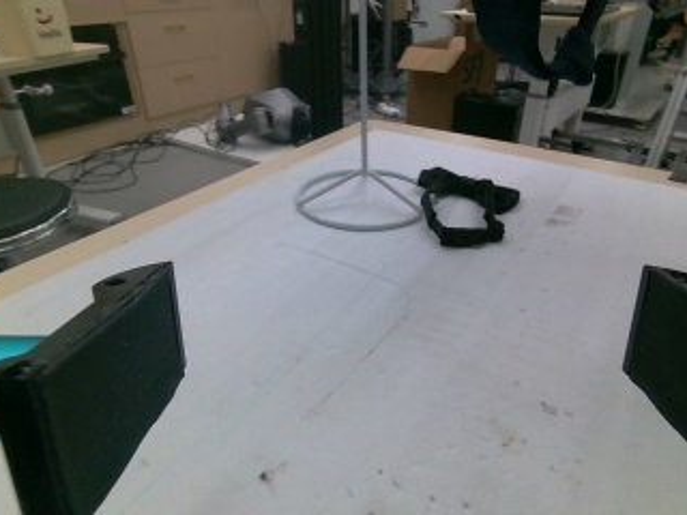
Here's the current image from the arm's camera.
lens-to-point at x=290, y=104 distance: 7.7 feet.
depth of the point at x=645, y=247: 1.2 feet.
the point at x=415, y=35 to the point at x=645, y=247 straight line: 11.7 feet.
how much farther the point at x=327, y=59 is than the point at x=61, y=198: 4.2 feet.
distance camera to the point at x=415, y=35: 11.6 feet.
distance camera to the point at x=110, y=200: 6.6 feet.
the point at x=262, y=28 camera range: 10.1 feet.
